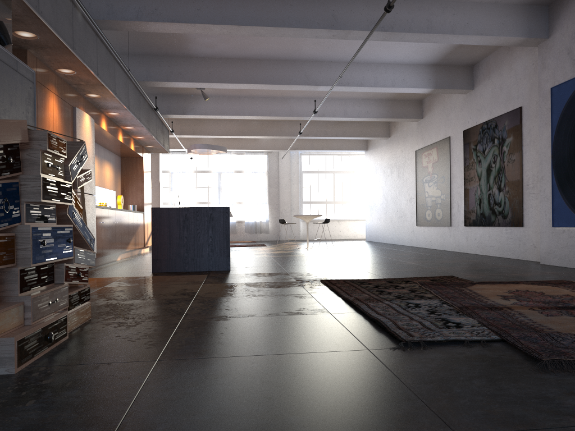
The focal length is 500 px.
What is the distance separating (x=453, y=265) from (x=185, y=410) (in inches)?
261

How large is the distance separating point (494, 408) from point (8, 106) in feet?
13.8

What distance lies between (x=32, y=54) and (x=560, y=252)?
297 inches

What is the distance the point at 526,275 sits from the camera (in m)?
6.19

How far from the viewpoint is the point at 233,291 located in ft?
16.8

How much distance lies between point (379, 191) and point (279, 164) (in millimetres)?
5416

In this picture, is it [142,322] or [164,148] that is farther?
[164,148]

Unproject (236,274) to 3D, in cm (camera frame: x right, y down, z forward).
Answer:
(-100, 66, 692)

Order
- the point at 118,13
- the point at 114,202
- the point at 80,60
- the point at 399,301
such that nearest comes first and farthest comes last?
the point at 399,301 < the point at 80,60 < the point at 118,13 < the point at 114,202

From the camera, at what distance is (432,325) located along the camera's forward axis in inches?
125

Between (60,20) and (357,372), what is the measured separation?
512cm

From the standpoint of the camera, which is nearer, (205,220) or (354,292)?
(354,292)

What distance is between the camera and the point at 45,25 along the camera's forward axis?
499 centimetres

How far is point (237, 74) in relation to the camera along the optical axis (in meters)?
9.79

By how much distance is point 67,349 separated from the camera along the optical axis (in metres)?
2.77

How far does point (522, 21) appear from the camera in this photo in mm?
7543

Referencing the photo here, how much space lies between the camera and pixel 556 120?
7.42 m

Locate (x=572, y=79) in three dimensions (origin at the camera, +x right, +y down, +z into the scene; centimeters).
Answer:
(374, -208, 706)

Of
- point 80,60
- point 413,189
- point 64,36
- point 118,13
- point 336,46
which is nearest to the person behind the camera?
point 64,36

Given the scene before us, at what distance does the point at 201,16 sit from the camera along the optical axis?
6.86 meters

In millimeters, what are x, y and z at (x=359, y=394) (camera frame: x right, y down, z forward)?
(201, 671, 1980)

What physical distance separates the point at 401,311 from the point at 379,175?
14.1 meters
